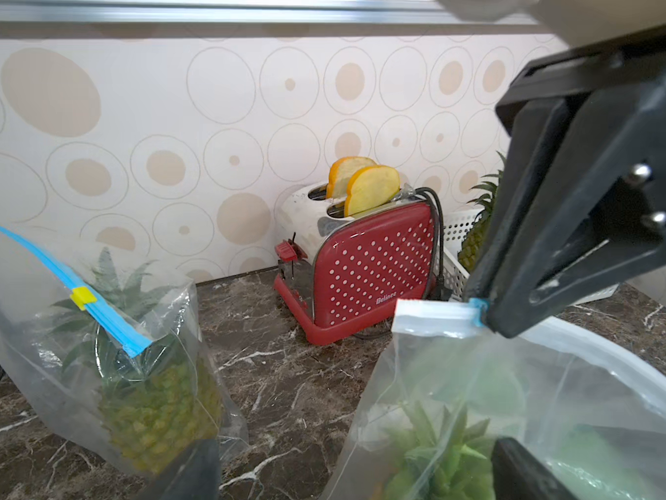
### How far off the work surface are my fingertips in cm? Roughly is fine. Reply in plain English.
The fingertips are 32 cm off the work surface.

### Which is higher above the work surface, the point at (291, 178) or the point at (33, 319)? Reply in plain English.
The one that's higher is the point at (33, 319).

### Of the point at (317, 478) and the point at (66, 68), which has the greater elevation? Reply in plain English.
Of the point at (317, 478) and the point at (66, 68), the point at (66, 68) is higher.

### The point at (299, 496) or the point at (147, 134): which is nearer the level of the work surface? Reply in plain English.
Of the point at (299, 496) and the point at (147, 134), the point at (299, 496) is lower.

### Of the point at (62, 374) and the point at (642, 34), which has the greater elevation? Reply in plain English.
Of the point at (62, 374) and the point at (642, 34), the point at (642, 34) is higher.

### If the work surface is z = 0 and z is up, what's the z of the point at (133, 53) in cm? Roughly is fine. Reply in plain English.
Measured up from the work surface, the point at (133, 53) is at 37 cm.

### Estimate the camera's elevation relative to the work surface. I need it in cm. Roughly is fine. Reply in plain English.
The camera is 42 cm above the work surface.

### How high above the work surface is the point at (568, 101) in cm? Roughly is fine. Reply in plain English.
The point at (568, 101) is 40 cm above the work surface.

